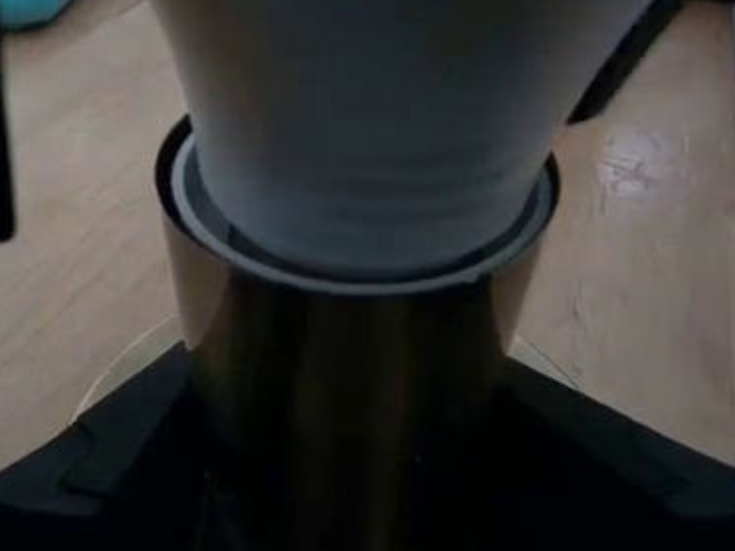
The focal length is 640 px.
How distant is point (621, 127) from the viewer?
0.216 metres

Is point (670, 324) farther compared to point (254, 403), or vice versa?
point (670, 324)

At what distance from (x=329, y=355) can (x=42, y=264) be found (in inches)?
4.87

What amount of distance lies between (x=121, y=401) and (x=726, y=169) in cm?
18.5

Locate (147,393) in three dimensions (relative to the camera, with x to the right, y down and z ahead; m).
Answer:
(-0.028, 0.015, 0.080)

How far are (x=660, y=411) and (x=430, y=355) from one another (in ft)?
0.280

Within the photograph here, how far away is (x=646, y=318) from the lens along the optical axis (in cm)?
15.3

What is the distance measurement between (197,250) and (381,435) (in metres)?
0.029

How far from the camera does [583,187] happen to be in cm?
19.0

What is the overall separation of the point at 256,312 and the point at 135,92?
0.197 meters

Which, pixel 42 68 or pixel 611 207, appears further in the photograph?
pixel 42 68

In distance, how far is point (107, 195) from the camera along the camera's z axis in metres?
0.181

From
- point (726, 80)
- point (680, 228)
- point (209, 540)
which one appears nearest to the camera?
point (209, 540)

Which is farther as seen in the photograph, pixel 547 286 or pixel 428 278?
pixel 547 286

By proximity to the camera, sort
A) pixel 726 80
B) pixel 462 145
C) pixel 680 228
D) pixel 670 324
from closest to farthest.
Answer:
pixel 462 145 < pixel 670 324 < pixel 680 228 < pixel 726 80

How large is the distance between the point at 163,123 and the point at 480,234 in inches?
6.88

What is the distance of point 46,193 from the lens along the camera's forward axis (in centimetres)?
18.1

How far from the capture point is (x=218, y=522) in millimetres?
95

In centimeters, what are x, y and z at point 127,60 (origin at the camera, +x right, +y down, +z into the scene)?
(-9.8, -8.8, 25.0)

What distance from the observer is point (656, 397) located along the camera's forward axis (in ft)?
0.446

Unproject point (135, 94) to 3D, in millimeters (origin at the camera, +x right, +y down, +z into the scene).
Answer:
(-86, -68, 228)

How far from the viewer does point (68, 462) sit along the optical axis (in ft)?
0.203

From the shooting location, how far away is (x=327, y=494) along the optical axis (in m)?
0.079
